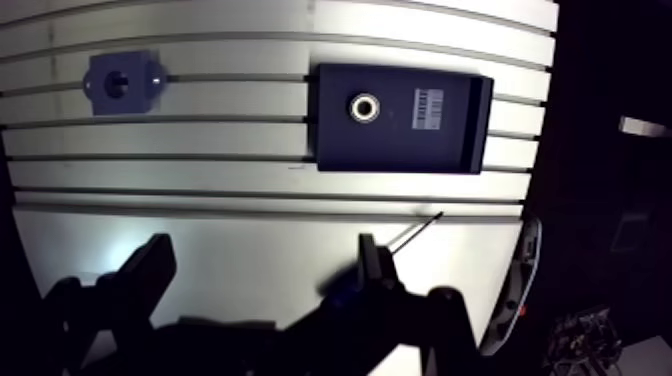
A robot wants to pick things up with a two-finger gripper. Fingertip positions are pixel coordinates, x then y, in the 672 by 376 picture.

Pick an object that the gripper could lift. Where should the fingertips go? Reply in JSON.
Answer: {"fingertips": [[123, 45], [123, 116]]}

